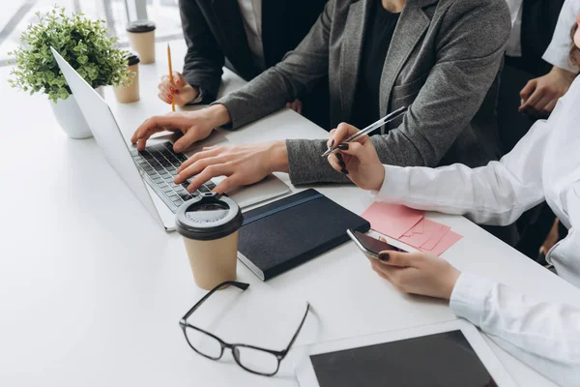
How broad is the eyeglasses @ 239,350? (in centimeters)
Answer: Approx. 13.0 centimetres
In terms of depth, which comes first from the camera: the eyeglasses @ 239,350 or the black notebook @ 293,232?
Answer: The eyeglasses
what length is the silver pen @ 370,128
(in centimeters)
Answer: Approx. 14.4 centimetres
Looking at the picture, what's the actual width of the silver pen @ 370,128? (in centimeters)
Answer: Approx. 0.8 centimetres
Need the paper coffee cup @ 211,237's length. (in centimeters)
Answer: Approx. 11.7 centimetres
